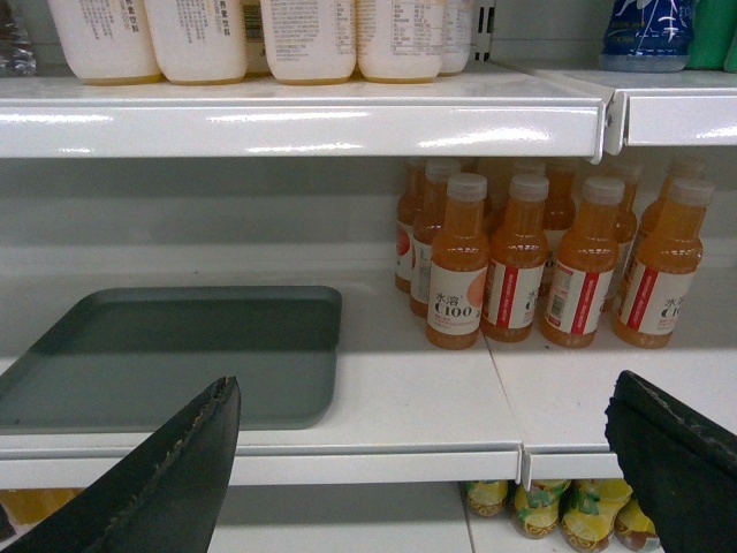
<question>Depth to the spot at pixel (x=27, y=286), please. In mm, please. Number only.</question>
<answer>668</answer>
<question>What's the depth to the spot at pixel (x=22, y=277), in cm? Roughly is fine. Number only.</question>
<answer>69</answer>
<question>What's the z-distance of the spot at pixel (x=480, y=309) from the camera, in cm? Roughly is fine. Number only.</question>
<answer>52</answer>
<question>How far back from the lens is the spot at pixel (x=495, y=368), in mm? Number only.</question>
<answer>515</answer>
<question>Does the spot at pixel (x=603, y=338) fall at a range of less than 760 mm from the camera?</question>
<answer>yes</answer>
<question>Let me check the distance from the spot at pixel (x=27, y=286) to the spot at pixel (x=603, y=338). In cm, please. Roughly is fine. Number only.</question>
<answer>80</answer>
